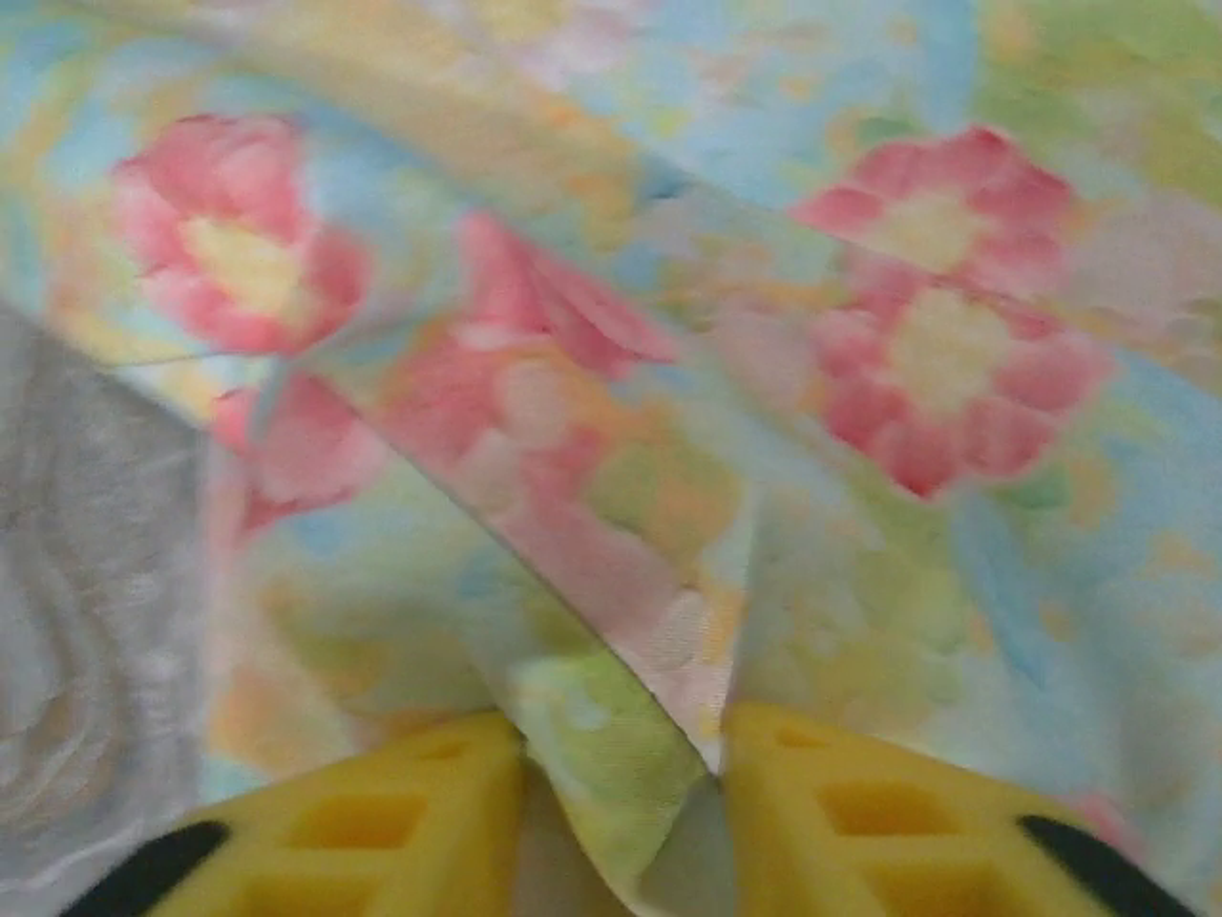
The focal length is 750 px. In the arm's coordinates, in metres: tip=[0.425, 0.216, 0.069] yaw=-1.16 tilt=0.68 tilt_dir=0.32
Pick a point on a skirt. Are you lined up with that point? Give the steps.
Skirt: at (611, 765)
Spot straight below the gripper: (622, 741)
Error right in the image ~ -0.002 m
Error up in the image ~ -0.001 m
Image right, in the arm's axes = (cos(yaw), sin(yaw)) = (cos(-1.16), sin(-1.16)) = (0.399, -0.917)
Image up, in the arm's axes = (-sin(yaw), cos(yaw)) = (0.917, 0.399)
Move = error right * image right + error up * image up = -0.002 * (0.399, -0.917) + (-0.001) * (0.917, 0.399) = (-0.002, 0.001) m
New position = tip + move = (0.425, 0.216) + (-0.002, 0.001) = (0.423, 0.217) m
Length of the move = sqrt((-0.002)**2 + 0.001**2) = 0.002 m
Lined up (within 0.02 m)? 0.002 < 0.02, so yes
